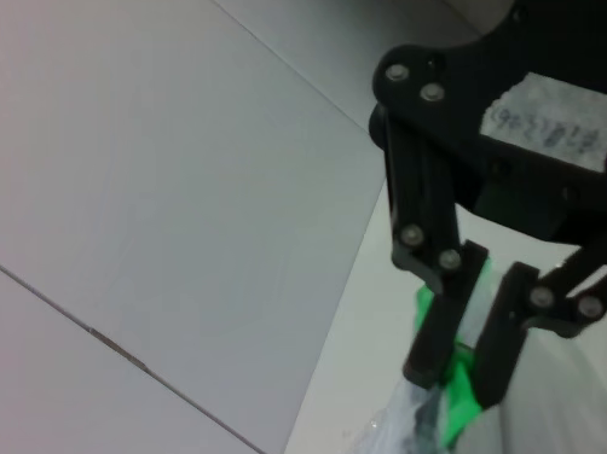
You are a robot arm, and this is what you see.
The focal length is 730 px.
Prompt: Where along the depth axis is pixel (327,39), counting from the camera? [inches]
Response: Pixel (327,39) sits 34.3in from the camera.

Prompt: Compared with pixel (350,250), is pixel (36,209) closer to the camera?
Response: yes

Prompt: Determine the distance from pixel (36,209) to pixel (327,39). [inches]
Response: Going straight from pixel (36,209) to pixel (327,39) covers 17.9in.

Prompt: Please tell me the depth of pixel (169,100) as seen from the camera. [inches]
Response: The picture puts pixel (169,100) at a depth of 26.2in.

